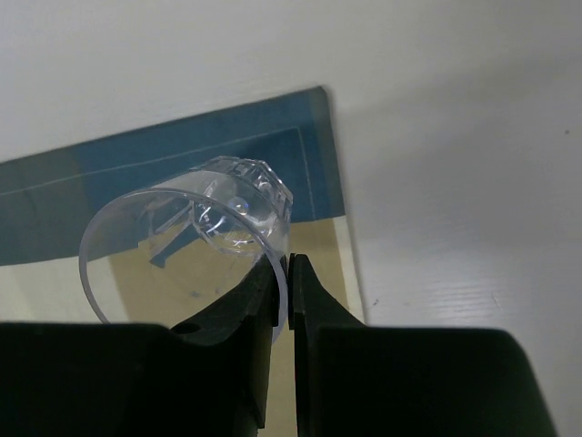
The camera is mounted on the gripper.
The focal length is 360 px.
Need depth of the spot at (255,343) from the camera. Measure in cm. roughly 6.7 cm
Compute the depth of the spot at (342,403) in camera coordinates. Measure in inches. roughly 1.2 in
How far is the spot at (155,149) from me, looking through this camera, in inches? roughly 9.6 in
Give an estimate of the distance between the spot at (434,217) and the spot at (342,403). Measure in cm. roughly 21.6 cm
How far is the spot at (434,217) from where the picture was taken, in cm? roughly 22.9 cm
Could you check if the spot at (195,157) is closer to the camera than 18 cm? no
